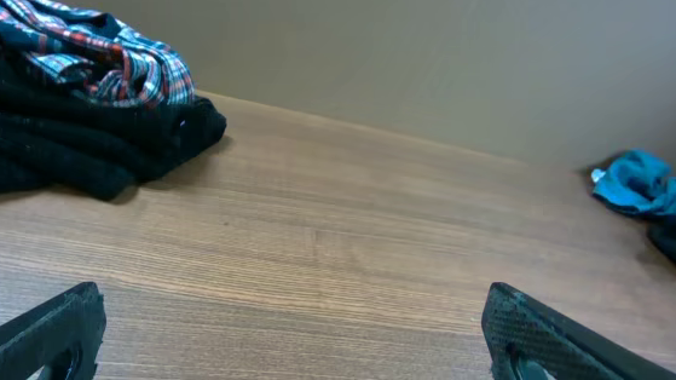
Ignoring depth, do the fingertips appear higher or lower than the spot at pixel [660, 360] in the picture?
higher
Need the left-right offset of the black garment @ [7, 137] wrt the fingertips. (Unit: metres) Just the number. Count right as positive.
-0.235
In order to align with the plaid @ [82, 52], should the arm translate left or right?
left
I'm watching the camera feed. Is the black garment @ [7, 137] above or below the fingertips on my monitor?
above
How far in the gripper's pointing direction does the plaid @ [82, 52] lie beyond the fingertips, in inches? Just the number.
11.6
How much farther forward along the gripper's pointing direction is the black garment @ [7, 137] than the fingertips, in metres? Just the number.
0.222
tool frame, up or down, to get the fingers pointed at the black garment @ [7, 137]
down
